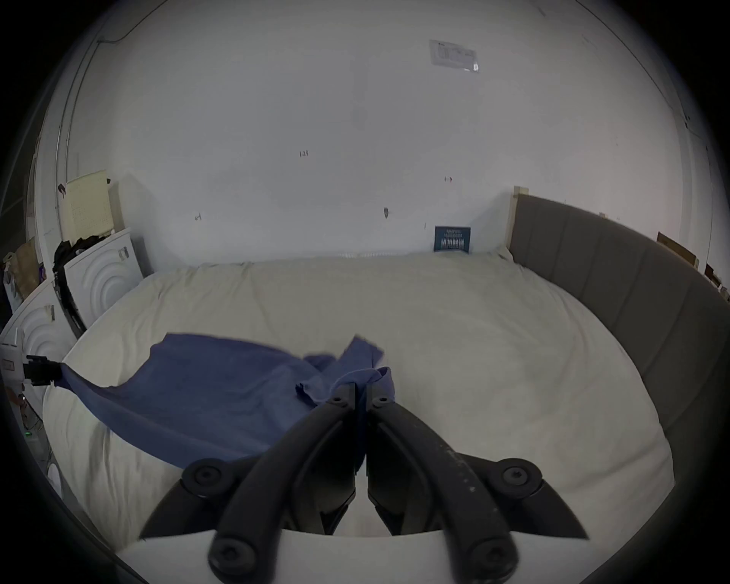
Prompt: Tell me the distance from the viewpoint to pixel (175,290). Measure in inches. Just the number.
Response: 26.9

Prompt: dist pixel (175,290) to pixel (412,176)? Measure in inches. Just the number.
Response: 44.1

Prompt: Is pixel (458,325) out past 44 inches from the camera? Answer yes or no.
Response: no

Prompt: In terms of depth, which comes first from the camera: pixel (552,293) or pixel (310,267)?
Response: pixel (552,293)

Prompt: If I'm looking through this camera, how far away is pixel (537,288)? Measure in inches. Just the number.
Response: 22.0

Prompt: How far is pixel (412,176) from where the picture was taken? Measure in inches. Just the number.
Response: 32.0

